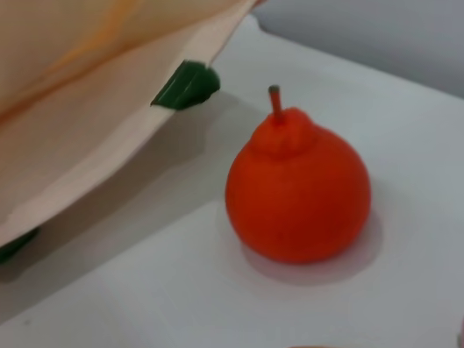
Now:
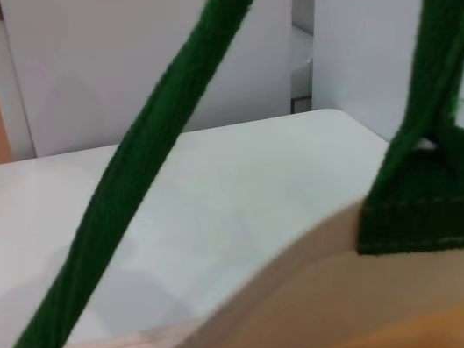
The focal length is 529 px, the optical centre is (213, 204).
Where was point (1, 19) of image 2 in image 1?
out of view
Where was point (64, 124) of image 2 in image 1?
out of view
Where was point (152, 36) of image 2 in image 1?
out of view
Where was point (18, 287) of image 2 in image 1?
out of view
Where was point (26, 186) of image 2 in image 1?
out of view
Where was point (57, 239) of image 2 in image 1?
out of view
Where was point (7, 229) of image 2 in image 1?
out of view
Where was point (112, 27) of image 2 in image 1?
out of view
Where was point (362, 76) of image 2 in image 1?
out of view
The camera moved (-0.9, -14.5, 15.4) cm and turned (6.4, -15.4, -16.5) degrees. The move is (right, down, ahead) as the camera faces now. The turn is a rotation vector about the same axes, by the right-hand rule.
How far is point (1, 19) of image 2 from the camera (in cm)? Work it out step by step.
In image 1: out of view, so can't triangulate
Estimated depth ≈ 64.0 cm
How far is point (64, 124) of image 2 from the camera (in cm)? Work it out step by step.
In image 1: out of view, so can't triangulate
Estimated depth ≈ 72.2 cm
